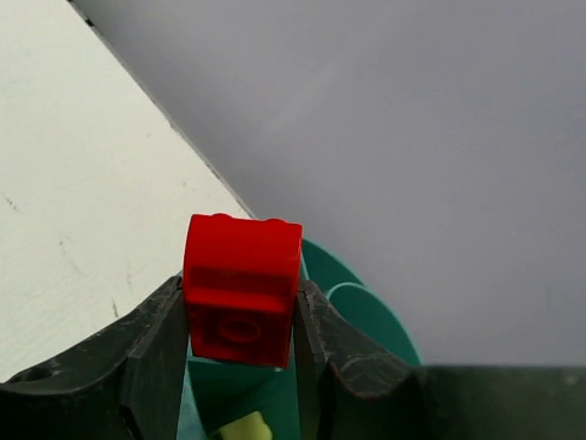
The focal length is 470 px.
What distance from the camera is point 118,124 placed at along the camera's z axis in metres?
0.341

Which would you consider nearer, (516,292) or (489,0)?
(489,0)

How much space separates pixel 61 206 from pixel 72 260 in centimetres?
3.6

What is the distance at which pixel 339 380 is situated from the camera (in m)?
0.070

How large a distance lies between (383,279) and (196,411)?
0.313 meters

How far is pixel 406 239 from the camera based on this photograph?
0.414 m

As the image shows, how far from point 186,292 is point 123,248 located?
0.165 metres

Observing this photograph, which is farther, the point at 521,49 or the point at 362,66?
the point at 362,66

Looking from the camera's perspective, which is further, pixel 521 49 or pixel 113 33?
pixel 113 33

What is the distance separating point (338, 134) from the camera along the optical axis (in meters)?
0.406

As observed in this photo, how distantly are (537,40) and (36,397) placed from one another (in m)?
0.382

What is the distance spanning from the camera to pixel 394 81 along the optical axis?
379 millimetres

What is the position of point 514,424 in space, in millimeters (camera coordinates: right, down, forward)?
(15, 14, 32)

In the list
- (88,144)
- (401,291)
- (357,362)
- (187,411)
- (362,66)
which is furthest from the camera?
(401,291)

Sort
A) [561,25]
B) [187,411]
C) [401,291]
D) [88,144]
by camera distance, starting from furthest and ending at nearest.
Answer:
[401,291] → [561,25] → [88,144] → [187,411]

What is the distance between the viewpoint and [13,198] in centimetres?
24.3

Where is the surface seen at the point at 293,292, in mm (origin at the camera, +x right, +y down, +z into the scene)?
(0, 20, 129)

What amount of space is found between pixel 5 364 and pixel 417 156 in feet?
1.051

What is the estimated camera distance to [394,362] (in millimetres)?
84

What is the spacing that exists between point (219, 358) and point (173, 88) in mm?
350

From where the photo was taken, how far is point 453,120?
0.374 m

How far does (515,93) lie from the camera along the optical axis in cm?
35.5

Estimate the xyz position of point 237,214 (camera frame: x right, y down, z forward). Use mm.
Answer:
(-46, -4, 383)
